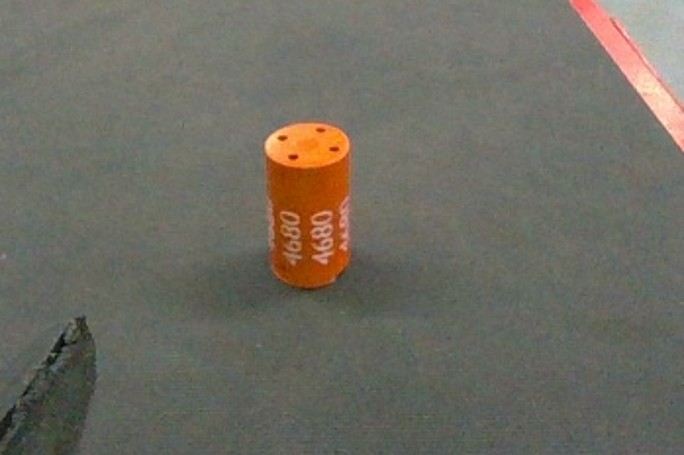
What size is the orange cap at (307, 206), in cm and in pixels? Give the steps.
Actual size ~ 9.1 cm
Opposite edges: (307, 122), (307, 289)
Size in the image = 289 - 122 = 167 px
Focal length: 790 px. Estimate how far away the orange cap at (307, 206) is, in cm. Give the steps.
Depth = focal length * actual size / size in the image = 790 * 9.1 / 167 = 43.0 cm
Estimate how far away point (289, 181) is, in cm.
39.7
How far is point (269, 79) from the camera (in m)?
0.678
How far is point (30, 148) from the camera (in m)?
0.568
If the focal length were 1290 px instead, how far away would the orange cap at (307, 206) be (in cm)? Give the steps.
Depth = focal length * actual size / size in the image = 1290 * 9.1 / 167 = 70.3 cm
